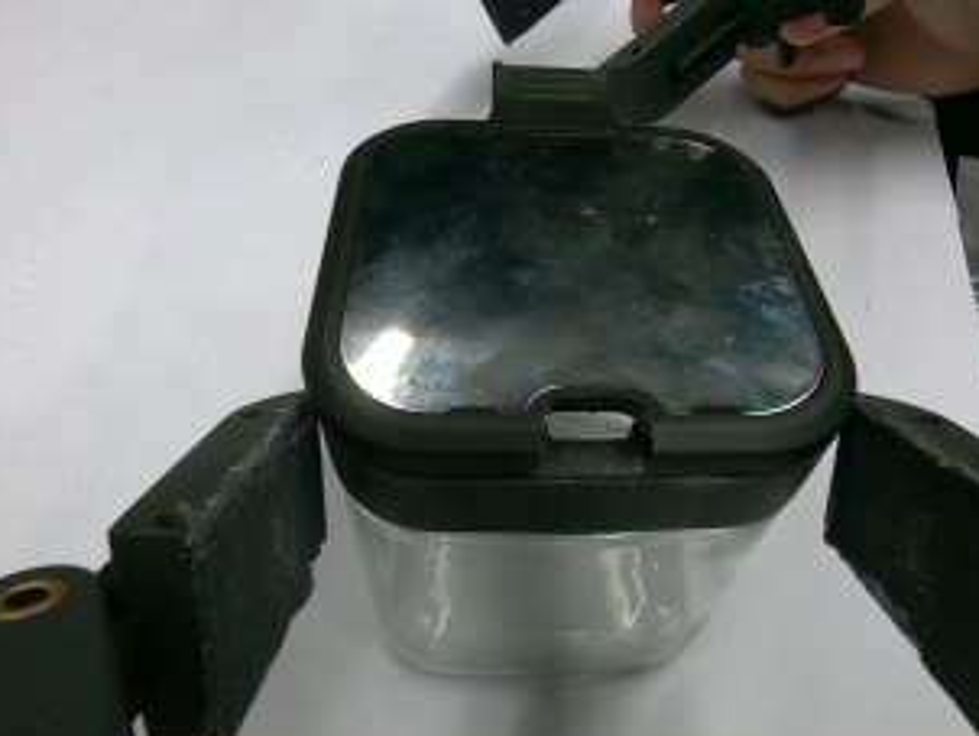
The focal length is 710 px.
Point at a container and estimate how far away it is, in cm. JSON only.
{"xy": [578, 371], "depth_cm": 7.7}
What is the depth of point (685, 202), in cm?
9.7
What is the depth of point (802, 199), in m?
0.27
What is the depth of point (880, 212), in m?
0.27
